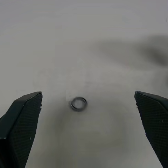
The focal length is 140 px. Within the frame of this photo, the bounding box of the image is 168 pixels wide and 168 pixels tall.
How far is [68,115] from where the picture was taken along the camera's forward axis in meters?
0.156

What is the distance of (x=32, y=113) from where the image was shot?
0.263 ft

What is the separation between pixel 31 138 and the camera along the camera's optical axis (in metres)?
0.078

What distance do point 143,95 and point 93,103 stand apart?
82 mm

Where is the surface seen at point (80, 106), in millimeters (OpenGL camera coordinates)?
(-4, -27, -166)

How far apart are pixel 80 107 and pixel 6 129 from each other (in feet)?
0.370

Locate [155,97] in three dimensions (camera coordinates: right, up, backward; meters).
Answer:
(0.043, -0.008, -0.085)

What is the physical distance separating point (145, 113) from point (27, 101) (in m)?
0.074

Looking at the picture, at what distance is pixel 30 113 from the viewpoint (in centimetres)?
7.6

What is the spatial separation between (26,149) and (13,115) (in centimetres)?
2.1

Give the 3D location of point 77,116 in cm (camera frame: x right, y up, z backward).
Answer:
(-0.8, -3.8, -15.5)

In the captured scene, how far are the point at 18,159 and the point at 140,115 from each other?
80 millimetres

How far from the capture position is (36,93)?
0.092 metres

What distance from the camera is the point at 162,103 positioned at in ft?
0.247

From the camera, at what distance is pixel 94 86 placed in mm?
187

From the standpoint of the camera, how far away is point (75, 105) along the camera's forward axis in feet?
0.548

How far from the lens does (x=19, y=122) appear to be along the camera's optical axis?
0.063m
